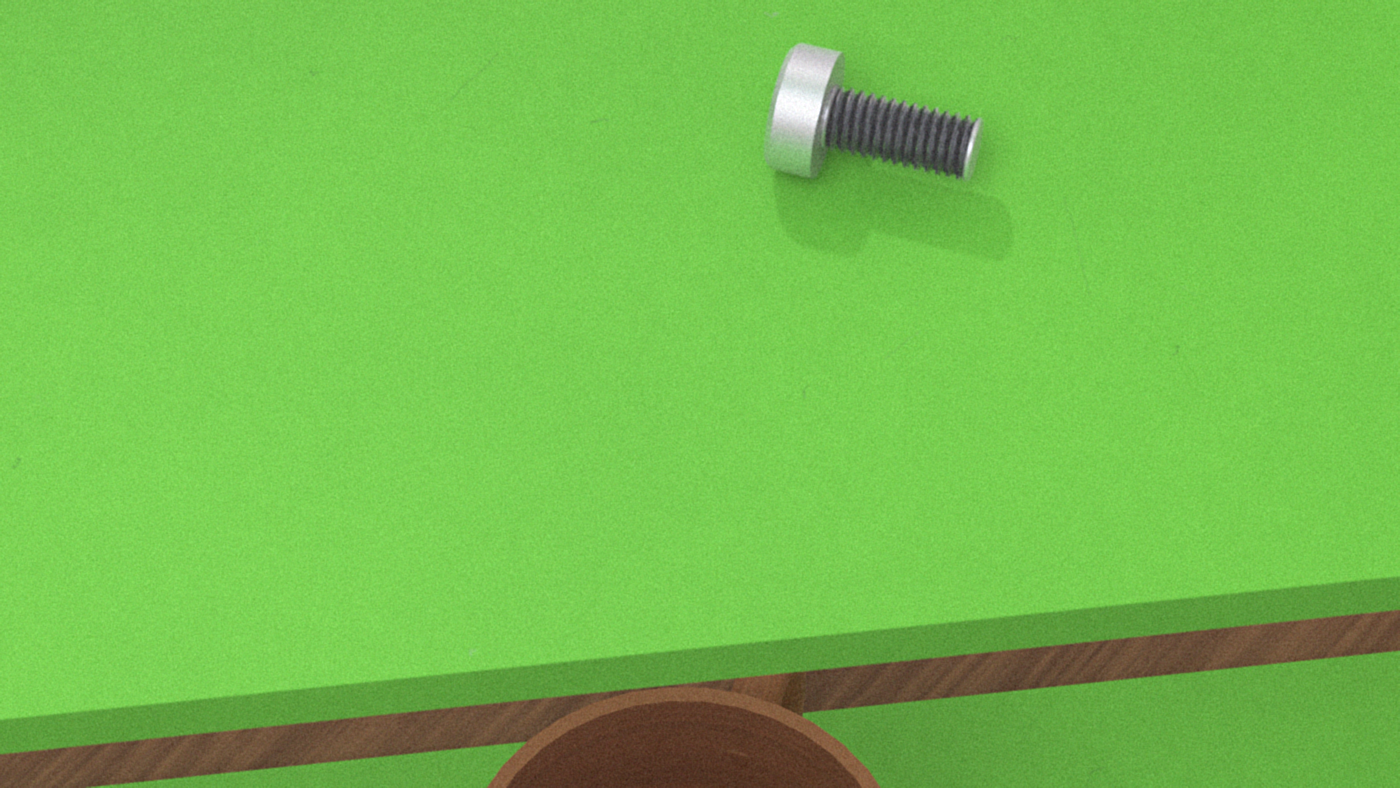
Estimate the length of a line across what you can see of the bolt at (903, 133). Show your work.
True size: about 3.1 cm
Edge pixels: (771, 102), (978, 151)
Apparent size = sqrt((978 - 771)^2 + (151 - 102)^2) = 213 px
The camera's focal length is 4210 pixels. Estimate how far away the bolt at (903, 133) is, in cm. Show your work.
Distance = focal length * true size / apparent size = 4210 * 3.1 / 213 = 61.3 cm
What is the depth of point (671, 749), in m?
0.787
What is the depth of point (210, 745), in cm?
89.3
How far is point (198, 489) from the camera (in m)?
0.588
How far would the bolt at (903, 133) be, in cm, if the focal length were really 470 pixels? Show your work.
Distance = focal length * true size / apparent size = 470 * 3.1 / 213 = 6.8 cm
